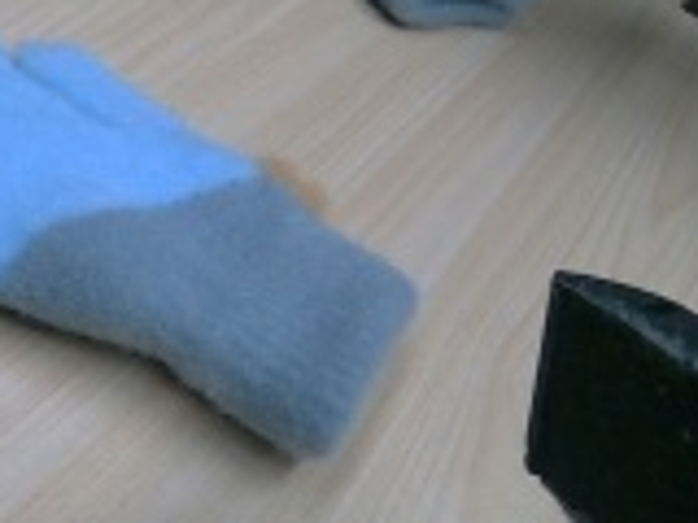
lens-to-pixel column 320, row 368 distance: 16.7 cm
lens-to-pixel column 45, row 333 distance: 16.7 cm
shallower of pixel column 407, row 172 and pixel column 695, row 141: pixel column 407, row 172
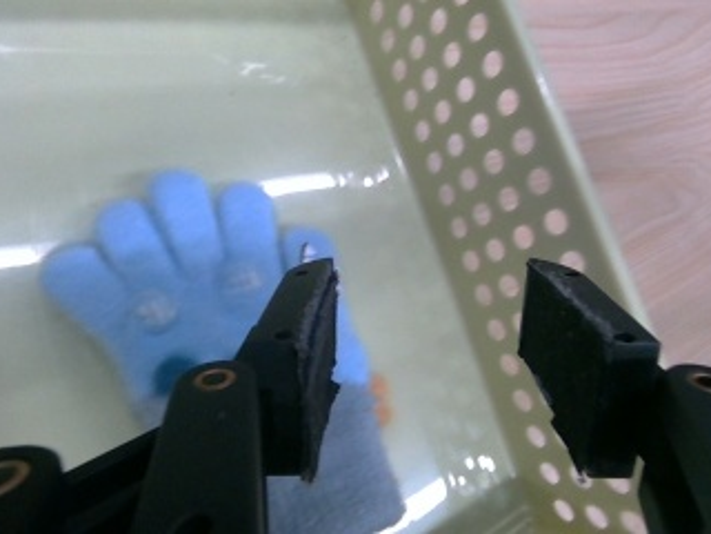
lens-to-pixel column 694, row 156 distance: 32.1 cm
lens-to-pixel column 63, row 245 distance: 16.8 cm
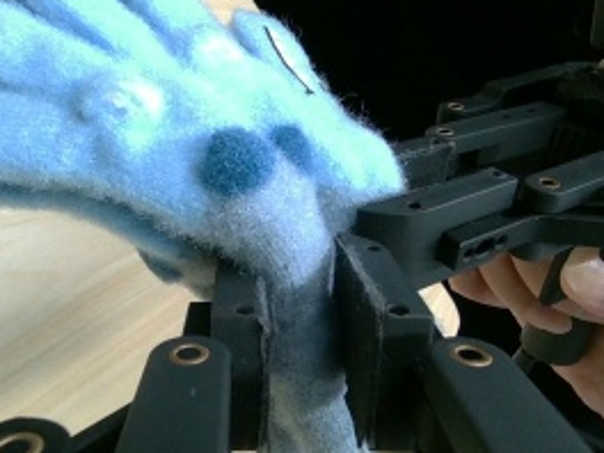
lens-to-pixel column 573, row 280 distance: 15.6 cm
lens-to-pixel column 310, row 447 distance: 9.4 cm
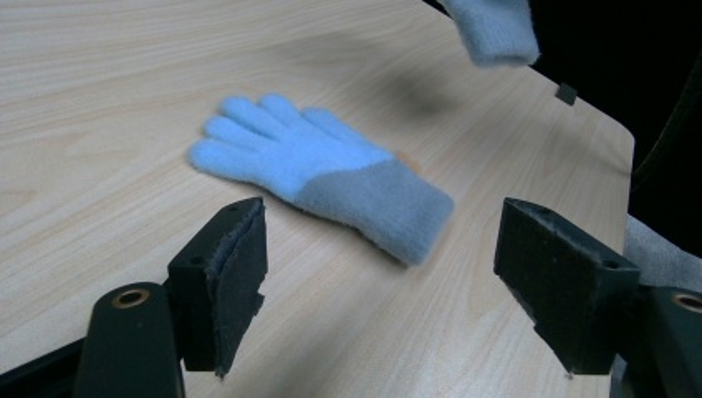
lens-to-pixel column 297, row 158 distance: 18.2 cm
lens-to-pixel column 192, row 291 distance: 6.7 cm
